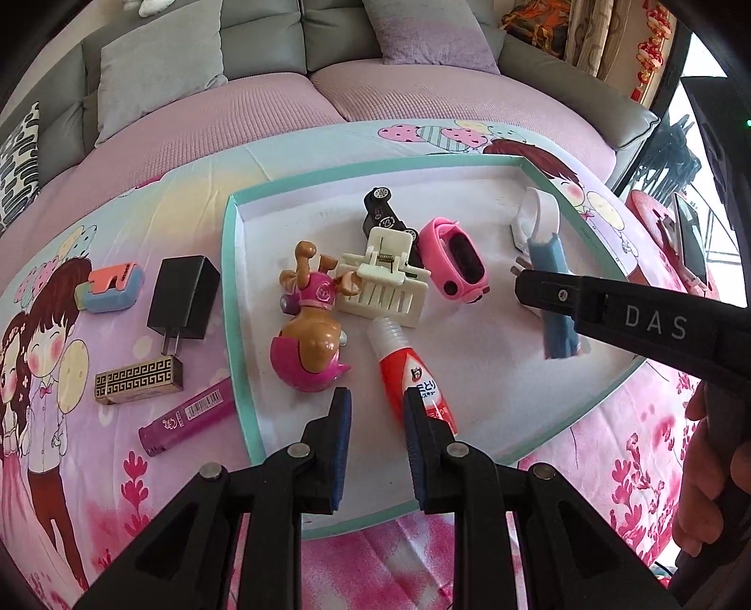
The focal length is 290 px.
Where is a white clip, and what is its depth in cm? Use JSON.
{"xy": [385, 281], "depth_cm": 13.5}
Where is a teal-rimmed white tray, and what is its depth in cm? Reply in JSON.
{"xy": [233, 263], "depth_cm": 17.3}
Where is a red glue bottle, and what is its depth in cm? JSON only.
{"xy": [411, 370], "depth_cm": 14.0}
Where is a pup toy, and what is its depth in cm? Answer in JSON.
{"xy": [310, 338], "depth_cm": 12.5}
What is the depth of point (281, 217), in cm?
21.6
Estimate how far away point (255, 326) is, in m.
0.172
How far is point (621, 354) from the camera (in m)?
0.173
